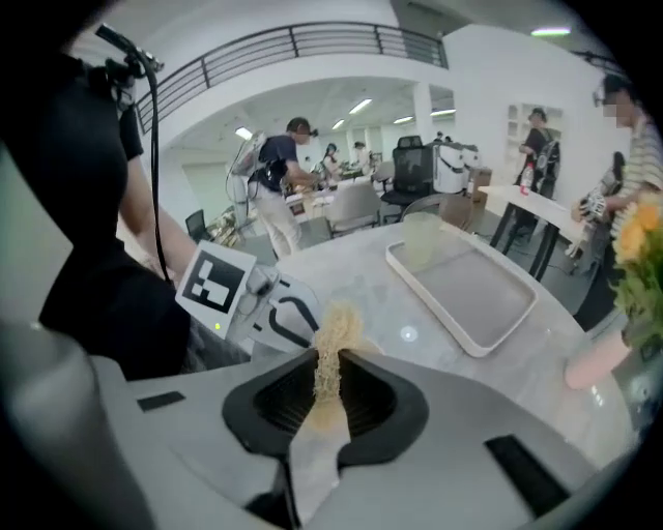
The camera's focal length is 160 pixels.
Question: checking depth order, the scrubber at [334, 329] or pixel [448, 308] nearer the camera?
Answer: The scrubber at [334, 329].

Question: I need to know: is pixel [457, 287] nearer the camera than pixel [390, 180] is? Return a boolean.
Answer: True

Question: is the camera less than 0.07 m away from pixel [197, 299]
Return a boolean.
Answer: False

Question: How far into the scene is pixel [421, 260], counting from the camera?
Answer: Approx. 0.331 m.

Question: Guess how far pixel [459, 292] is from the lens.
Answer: Approx. 0.262 m.

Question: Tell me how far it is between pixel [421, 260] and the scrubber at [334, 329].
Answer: Approx. 0.307 m.

